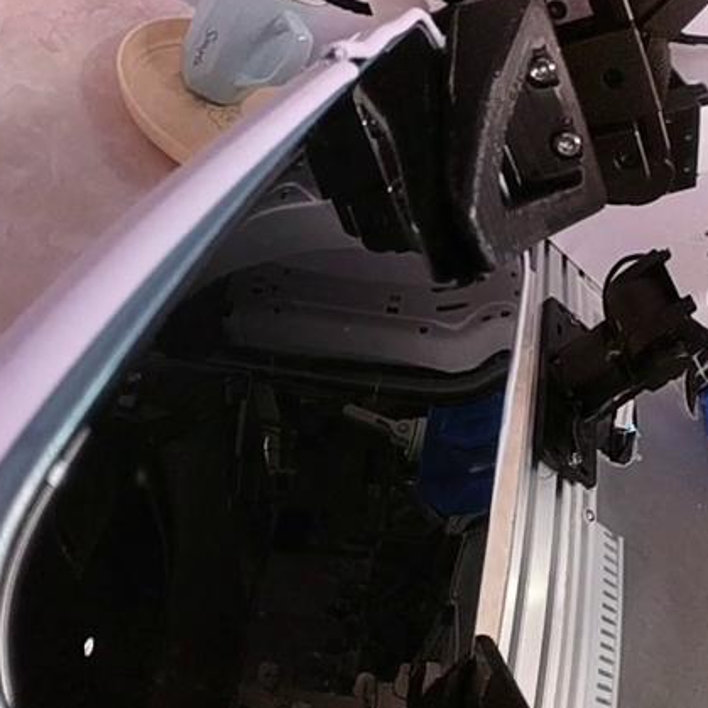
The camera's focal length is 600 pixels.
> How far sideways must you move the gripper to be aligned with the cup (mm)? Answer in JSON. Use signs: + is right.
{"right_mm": -91}
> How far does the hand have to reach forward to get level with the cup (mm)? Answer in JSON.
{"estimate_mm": 358}
